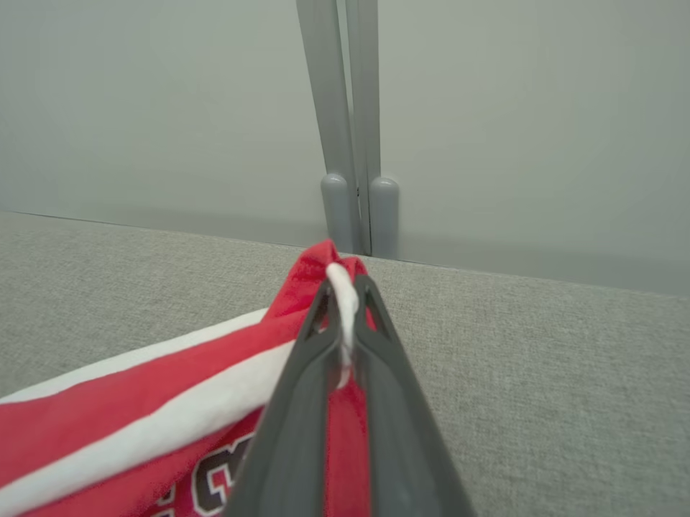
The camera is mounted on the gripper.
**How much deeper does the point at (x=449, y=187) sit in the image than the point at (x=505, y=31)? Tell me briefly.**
Estimated 0.136 metres.

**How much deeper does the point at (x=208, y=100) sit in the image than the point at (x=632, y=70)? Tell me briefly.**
Estimated 0.130 metres.

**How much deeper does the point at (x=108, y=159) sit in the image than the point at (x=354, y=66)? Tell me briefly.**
Estimated 0.194 metres.

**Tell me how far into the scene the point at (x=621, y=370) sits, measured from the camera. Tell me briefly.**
Around 0.172 metres.

